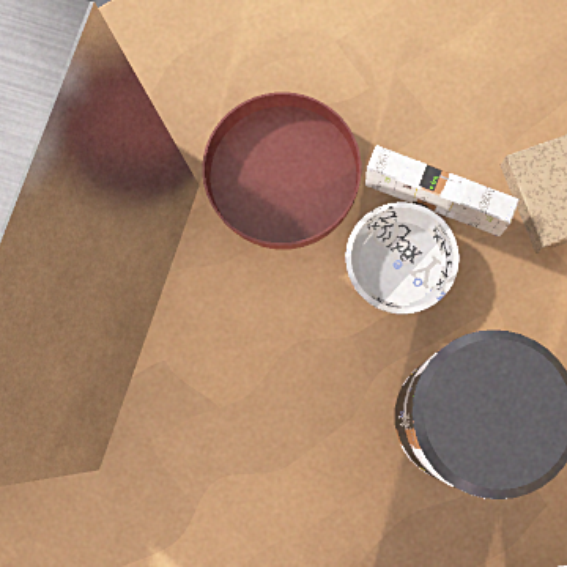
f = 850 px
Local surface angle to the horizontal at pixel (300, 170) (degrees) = 0
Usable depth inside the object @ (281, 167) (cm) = 1.4
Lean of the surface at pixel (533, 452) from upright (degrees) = 90
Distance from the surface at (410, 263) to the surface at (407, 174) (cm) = 5.0
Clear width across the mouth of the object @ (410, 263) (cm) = 5.4
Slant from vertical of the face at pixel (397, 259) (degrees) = 90
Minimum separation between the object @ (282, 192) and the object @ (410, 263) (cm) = 0.8
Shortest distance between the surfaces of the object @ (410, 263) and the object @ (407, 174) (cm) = 0.5
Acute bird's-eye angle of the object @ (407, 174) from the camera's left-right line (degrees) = 22
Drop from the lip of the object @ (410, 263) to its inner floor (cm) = 1.4
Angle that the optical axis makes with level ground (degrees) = 80
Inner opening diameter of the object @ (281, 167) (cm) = 8.2
